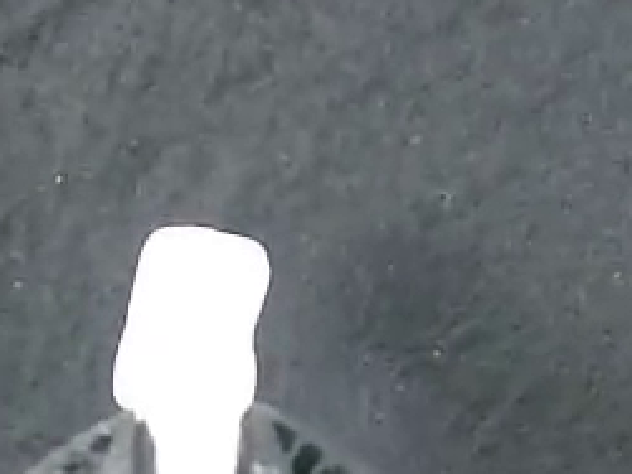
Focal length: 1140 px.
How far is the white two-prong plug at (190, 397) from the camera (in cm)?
14.0
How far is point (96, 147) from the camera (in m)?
0.18
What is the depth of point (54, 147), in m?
0.18
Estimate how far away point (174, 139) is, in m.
0.18
